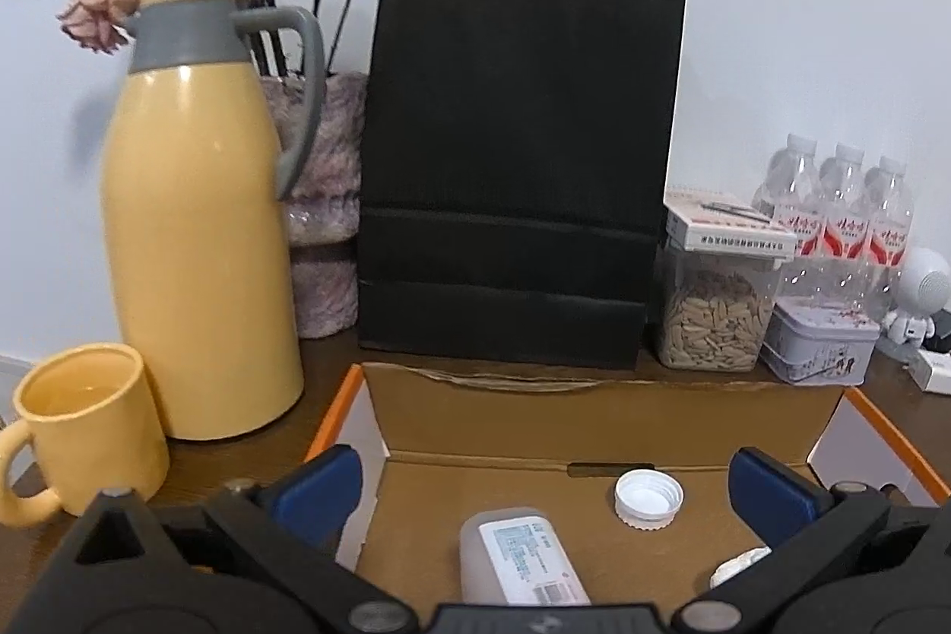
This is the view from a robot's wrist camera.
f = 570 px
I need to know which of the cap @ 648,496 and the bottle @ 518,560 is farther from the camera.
Farther: the cap
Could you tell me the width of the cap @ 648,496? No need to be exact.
It's about 4 cm across.
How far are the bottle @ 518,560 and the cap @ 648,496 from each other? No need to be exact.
14 cm
